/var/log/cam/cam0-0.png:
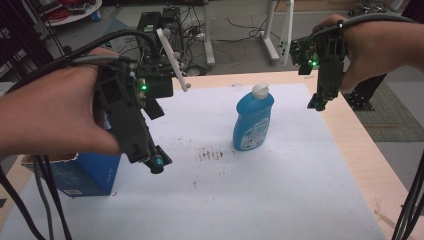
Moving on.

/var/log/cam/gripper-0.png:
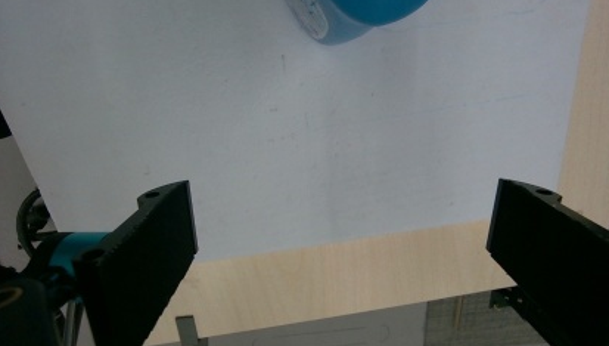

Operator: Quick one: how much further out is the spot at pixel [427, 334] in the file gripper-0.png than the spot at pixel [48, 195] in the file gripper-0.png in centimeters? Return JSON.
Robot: {"estimate_cm": 103.0}
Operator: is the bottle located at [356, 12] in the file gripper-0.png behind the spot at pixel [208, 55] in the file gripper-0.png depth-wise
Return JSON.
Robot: {"estimate": false}
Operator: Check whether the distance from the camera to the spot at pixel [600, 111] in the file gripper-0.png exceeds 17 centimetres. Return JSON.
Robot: {"estimate": true}
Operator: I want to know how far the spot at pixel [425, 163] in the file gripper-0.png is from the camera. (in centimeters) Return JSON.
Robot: {"estimate_cm": 31.1}
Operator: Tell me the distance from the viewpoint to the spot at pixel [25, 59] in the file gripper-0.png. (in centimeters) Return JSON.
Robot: {"estimate_cm": 25.4}
